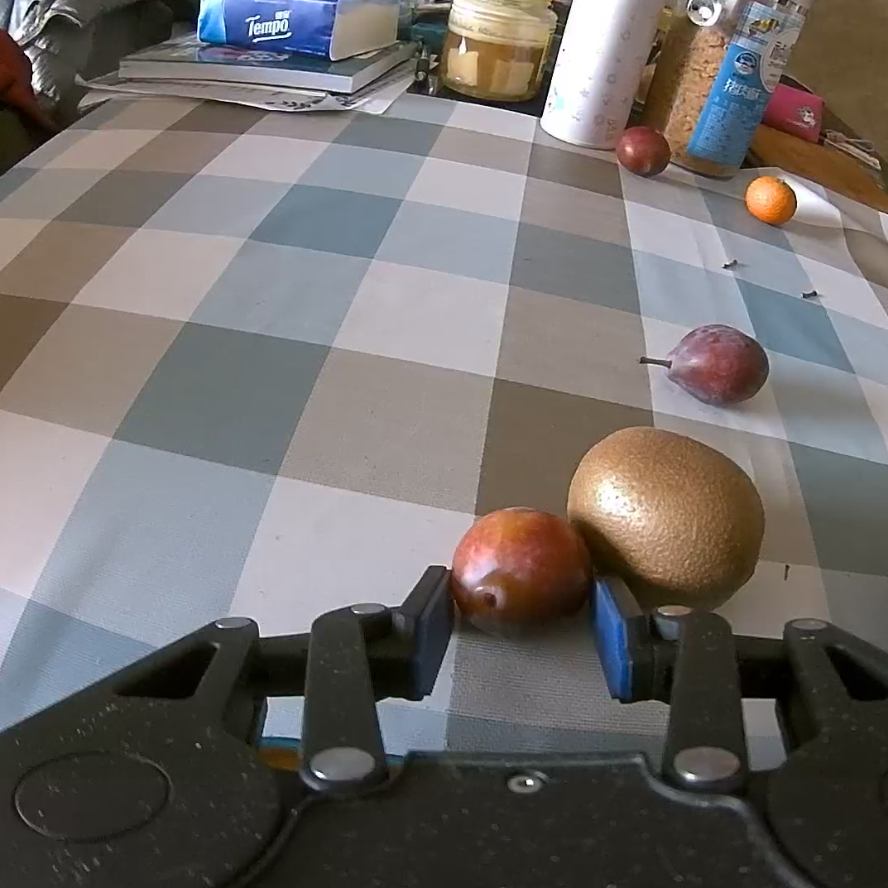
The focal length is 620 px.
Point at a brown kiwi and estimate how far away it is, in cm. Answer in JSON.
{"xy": [667, 517], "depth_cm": 15.5}
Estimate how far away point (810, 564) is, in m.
0.212
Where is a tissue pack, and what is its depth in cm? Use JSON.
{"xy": [294, 14], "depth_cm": 39.5}
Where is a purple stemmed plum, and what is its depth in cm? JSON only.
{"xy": [719, 362], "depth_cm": 23.6}
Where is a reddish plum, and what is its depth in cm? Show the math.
Pixel: (522, 569)
Edges: (452, 570), (592, 570)
Size in the image = 592 - 452 = 140 px
Real size ~ 3.5 cm
Distance from the camera = focal length * real size / size in the image = 620 * 3.5 / 140 = 15.5 cm
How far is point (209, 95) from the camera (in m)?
0.379
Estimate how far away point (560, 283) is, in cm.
29.3
